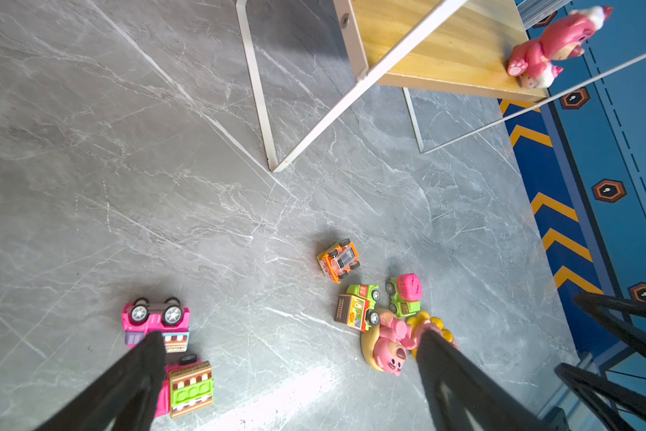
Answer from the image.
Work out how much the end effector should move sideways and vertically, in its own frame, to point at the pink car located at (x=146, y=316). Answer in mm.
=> 105 mm left, 67 mm down.
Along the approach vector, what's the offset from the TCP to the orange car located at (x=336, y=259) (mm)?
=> ~154 mm.
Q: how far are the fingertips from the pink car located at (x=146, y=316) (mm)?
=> ~143 mm.
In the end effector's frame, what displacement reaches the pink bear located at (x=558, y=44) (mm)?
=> 233 mm right, 99 mm up, 190 mm forward.
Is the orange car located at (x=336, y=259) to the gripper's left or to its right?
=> Right.
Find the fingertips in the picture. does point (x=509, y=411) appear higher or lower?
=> Lower.
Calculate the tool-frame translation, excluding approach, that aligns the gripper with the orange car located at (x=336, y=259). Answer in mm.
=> 49 mm right, 88 mm down.
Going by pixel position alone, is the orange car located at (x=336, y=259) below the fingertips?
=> No.
